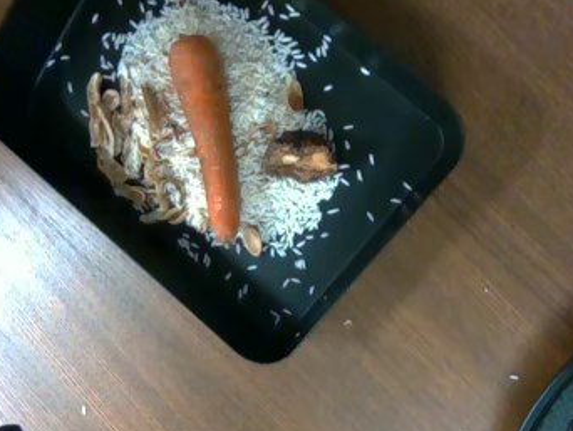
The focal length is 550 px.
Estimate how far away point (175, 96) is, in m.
0.342
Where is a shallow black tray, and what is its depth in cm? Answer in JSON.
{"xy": [47, 54], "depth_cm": 37.2}
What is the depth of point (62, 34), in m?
0.368
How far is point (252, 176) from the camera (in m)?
0.343
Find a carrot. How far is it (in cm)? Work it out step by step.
Location: (195, 62)
Endpoints: (190, 36), (231, 238)
Apparent size = √((231 − 190)² + (238 − 36)²) = 206 px
Physical size ≈ 12.2 cm
Depth = focal length × physical size / apparent size = 550 × 12.2 / 206 = 32.6 cm
